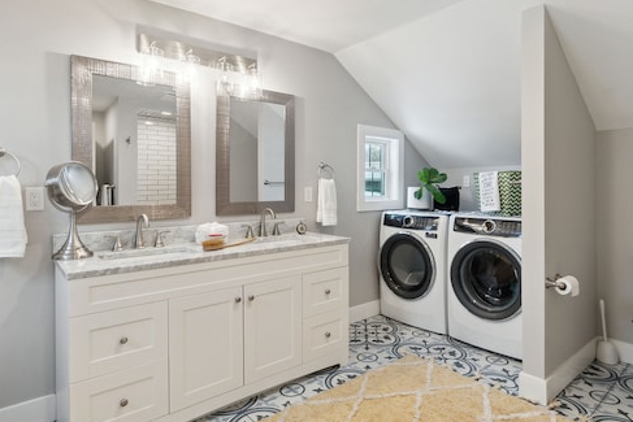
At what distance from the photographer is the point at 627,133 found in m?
2.42

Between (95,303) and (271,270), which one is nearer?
(95,303)

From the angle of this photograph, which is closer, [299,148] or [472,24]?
[472,24]

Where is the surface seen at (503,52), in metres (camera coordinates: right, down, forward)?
(1.19, -1.01, 2.33)

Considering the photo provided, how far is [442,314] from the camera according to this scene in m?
3.02

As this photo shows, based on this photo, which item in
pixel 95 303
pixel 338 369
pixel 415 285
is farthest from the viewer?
pixel 415 285

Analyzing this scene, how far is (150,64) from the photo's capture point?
7.53 ft

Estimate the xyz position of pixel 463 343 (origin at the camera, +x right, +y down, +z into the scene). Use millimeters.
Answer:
(1095, 976, 2879)

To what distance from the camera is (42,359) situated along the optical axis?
2130 millimetres

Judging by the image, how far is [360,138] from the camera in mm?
3314

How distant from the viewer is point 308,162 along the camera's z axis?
3023mm

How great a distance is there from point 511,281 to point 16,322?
9.21 feet

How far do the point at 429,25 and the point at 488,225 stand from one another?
141cm

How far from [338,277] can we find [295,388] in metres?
0.69

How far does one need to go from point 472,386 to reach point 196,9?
9.23 ft

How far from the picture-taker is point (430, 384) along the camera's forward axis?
232 cm

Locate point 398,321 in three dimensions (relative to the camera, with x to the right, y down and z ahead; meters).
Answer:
(0.72, 0.95, 3.39)

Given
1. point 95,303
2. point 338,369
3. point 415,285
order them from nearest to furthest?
point 95,303 → point 338,369 → point 415,285

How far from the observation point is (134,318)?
1.84 meters

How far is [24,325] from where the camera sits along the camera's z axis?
207 centimetres

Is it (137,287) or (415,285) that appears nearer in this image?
(137,287)

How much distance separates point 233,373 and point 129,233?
0.96 m

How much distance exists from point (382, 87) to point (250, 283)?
198 cm
